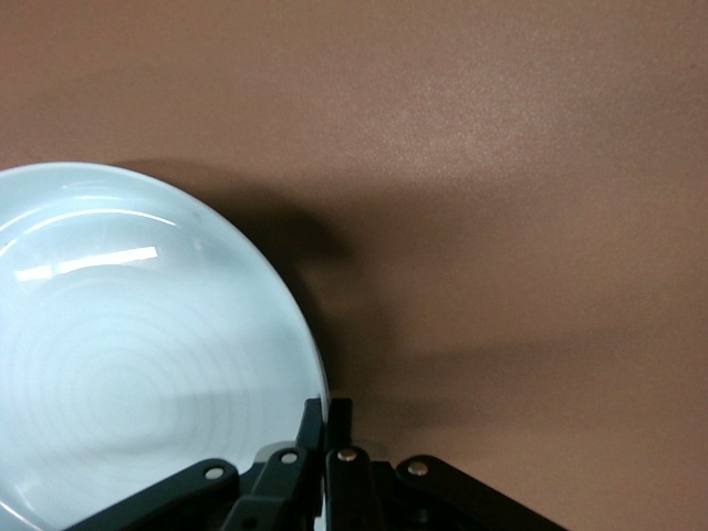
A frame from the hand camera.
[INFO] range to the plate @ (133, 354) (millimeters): 169
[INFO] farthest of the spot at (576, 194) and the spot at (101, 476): spot at (101, 476)
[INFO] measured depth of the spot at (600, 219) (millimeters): 146
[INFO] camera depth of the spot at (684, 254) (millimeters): 146
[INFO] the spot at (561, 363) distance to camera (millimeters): 157
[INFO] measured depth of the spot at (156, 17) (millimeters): 144
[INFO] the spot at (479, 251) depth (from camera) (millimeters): 151
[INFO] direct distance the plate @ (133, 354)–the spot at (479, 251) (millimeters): 140
